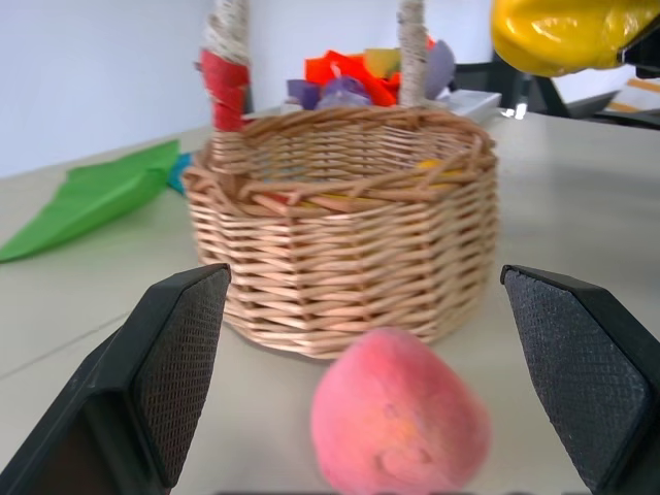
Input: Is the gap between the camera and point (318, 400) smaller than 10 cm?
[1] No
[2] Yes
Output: [1]
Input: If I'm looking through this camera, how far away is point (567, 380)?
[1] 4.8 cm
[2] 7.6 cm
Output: [2]
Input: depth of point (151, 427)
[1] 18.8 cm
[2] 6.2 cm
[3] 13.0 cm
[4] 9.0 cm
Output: [2]
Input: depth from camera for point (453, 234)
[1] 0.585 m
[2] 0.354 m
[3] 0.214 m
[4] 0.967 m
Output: [3]
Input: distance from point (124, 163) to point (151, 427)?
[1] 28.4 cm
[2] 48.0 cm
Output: [2]
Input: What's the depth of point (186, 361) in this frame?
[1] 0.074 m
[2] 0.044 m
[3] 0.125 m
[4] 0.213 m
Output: [1]
